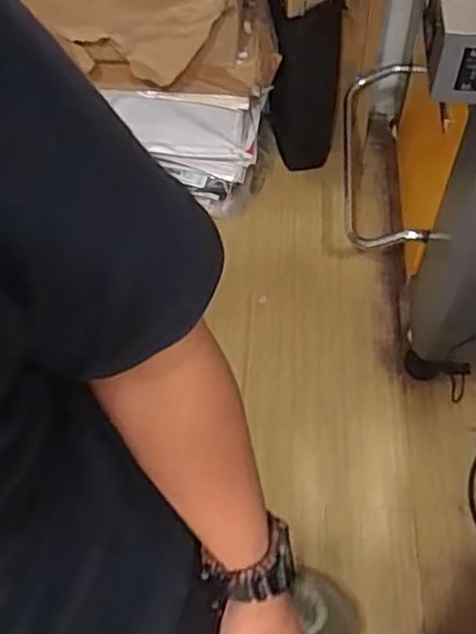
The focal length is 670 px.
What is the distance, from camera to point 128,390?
1.372ft

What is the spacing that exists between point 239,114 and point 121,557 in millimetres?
1218

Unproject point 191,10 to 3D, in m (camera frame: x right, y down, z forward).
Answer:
(-0.092, -0.593, 1.240)

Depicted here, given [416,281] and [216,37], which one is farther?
[416,281]

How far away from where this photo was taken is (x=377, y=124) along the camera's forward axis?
6.280ft

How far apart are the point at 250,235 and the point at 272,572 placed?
1271 millimetres

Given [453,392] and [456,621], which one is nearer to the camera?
[456,621]

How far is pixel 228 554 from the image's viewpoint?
1.679 feet

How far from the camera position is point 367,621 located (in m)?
1.334

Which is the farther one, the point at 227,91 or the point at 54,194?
the point at 227,91

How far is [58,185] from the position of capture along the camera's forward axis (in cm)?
23.8

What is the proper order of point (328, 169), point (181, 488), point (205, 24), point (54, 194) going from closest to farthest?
1. point (54, 194)
2. point (181, 488)
3. point (205, 24)
4. point (328, 169)

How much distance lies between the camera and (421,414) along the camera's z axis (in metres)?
1.508

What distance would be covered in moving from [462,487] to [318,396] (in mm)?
357

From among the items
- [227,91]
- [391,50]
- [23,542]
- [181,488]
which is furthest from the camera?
[391,50]

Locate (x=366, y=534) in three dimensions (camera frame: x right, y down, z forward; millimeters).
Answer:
(261, 429, 1420)

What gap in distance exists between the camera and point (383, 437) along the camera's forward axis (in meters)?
1.495

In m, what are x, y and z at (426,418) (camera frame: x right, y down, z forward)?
(0.416, 0.217, 1.501)

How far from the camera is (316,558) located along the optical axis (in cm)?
141.7

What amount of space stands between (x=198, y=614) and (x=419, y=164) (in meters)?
1.250

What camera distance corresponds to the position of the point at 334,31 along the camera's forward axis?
1.448 metres

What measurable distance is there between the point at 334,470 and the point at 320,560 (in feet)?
0.577

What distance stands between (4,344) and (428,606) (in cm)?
129.4
